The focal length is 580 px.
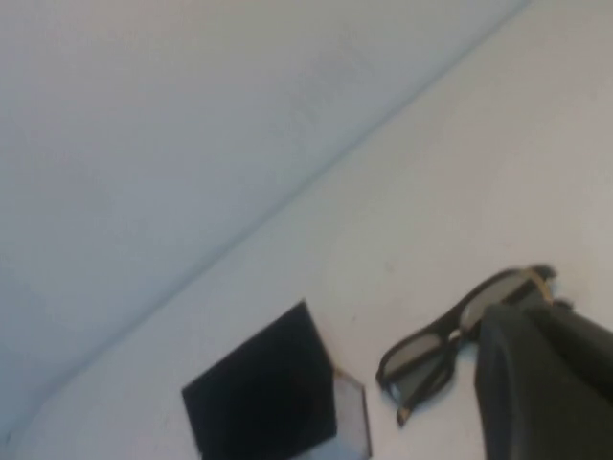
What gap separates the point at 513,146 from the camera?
0.543 m

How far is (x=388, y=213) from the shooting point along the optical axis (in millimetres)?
644

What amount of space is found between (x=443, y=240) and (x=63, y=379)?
794 mm

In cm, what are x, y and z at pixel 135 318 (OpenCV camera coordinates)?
(-28.8, 13.0, 99.3)

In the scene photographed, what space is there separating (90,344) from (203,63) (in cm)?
55.3

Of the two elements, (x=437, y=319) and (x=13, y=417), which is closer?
(x=437, y=319)

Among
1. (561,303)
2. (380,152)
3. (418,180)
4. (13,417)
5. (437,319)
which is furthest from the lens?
(13,417)

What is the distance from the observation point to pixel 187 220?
0.866m

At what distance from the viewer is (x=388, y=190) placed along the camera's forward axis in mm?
683

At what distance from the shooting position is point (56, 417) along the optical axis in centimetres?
106.8

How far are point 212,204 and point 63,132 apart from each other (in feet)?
0.713

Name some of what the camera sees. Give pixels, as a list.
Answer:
- glasses (435, 349)
- case (263, 397)

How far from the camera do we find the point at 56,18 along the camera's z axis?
67.6cm

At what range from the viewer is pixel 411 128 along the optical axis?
29.35 inches

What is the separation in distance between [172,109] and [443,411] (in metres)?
0.530

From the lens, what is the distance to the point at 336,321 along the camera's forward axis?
22.82 inches

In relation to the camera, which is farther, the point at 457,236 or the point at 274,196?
the point at 274,196

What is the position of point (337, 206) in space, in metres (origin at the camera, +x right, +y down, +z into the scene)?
(0.043, -0.047, 0.765)
